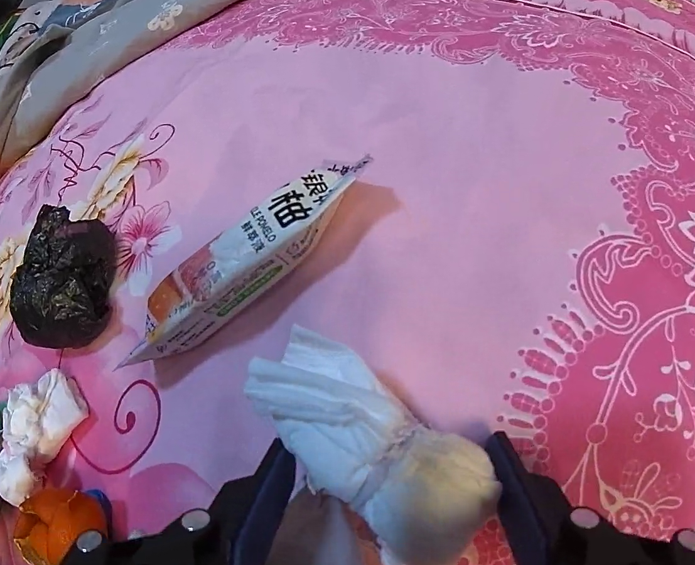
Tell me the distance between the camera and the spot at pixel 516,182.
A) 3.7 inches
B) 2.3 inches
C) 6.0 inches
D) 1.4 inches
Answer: C)
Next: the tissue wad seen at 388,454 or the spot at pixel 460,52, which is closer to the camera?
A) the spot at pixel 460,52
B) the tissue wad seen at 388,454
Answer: B)
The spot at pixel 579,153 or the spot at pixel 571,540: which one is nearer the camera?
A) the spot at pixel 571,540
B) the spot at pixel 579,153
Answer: A)
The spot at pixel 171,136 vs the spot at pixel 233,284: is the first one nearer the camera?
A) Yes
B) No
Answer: B)
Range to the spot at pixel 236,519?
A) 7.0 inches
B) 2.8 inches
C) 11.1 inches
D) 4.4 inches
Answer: B)
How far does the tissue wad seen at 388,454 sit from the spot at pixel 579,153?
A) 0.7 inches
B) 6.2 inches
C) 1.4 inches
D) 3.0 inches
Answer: B)
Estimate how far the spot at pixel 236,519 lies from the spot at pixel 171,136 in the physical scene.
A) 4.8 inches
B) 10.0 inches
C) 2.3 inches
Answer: B)
